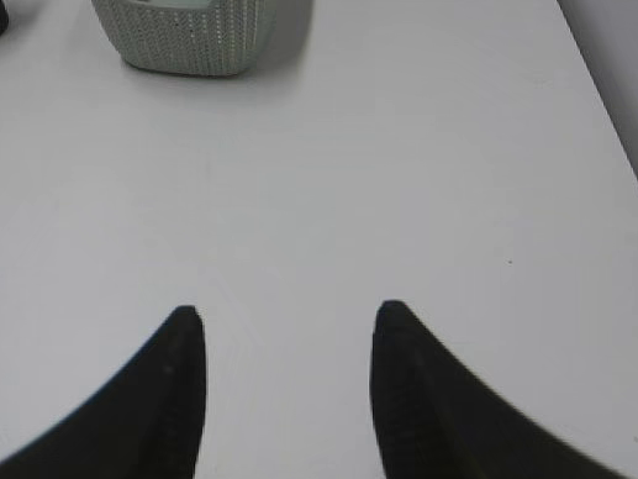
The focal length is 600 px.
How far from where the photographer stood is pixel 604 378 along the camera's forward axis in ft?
1.204

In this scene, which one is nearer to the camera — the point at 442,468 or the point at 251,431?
the point at 442,468

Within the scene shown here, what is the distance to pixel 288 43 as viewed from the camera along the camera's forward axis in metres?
0.538

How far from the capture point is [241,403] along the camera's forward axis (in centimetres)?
34.4

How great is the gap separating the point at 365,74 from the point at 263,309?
0.244 metres

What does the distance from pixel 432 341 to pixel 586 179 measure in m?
0.405

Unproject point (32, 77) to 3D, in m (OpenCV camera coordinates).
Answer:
(-0.236, -0.134, 0.493)

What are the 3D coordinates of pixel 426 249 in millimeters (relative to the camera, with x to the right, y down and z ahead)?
(73, 7, 413)

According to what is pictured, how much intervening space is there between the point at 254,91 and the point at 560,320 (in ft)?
0.950

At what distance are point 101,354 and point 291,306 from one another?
116mm

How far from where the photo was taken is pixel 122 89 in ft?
1.610

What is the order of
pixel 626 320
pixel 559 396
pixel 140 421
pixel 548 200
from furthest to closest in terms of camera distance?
pixel 548 200
pixel 626 320
pixel 559 396
pixel 140 421

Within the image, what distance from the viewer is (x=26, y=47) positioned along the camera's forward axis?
0.515 meters

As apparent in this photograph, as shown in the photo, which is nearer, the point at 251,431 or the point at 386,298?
the point at 251,431

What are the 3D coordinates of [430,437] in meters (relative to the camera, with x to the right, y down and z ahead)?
(0.015, 0.027, 0.085)

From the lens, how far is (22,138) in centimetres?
45.3

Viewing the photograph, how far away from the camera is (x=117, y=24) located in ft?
1.516

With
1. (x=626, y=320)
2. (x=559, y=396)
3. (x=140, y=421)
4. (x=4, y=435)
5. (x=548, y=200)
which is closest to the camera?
(x=140, y=421)

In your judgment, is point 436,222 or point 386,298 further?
point 436,222

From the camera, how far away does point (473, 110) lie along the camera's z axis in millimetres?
498

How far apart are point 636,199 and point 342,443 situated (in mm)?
284

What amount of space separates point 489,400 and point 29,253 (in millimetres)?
375

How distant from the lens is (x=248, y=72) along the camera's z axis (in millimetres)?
512
